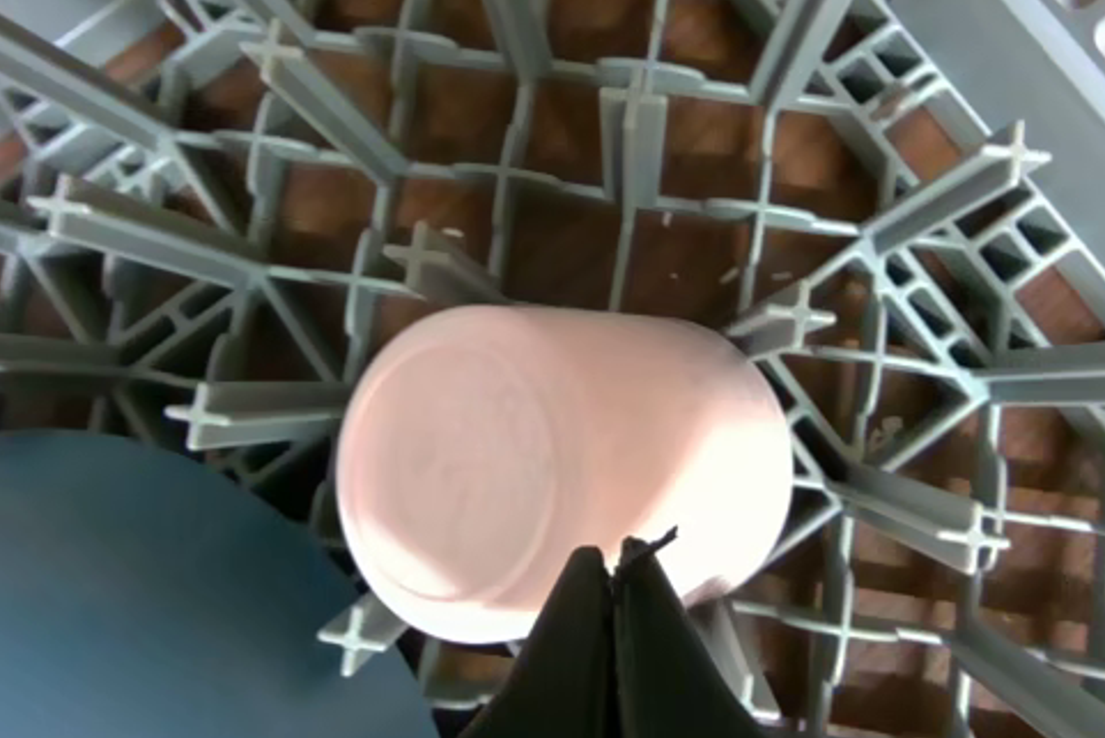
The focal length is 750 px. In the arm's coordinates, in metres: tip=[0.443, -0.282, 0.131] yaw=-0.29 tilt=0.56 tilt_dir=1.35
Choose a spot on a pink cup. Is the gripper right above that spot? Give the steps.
Pink cup: pixel (559, 428)
Going straight down, the gripper lands at: (616, 505)
Gap right in the picture ~ -0.006 m
Gap up in the picture ~ 0.022 m
Picture right, in the arm's axes = (cos(yaw), sin(yaw)) = (cos(-0.29), sin(-0.29)) = (0.958, -0.286)
Picture up, in the arm's axes = (-sin(yaw), cos(yaw)) = (0.286, 0.958)
Move = gap right * picture right + gap up * picture up = -0.006 * (0.958, -0.286) + 0.022 * (0.286, 0.958) = (0.001, 0.023) m
Target = tip + move = (0.443, -0.282) + (0.001, 0.023) = (0.444, -0.259) m
Distance to move = sqrt(0.001**2 + 0.023**2) = 0.023 m
Lined up (within 0.02 m)? 0.023 >= 0.02, so no
